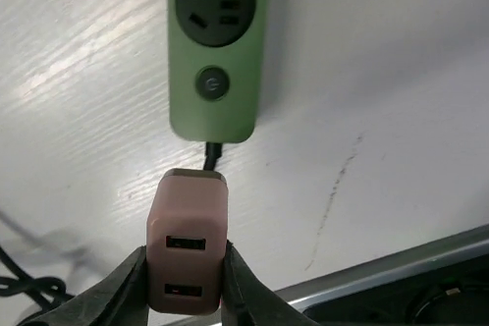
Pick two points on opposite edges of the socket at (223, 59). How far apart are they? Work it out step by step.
Real span ~ 4.6 cm
Edge pixels: (169, 59), (261, 59)
Apparent span = 261 - 169 = 92 px
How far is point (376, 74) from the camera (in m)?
0.203
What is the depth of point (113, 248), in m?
0.291
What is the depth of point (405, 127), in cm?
21.3
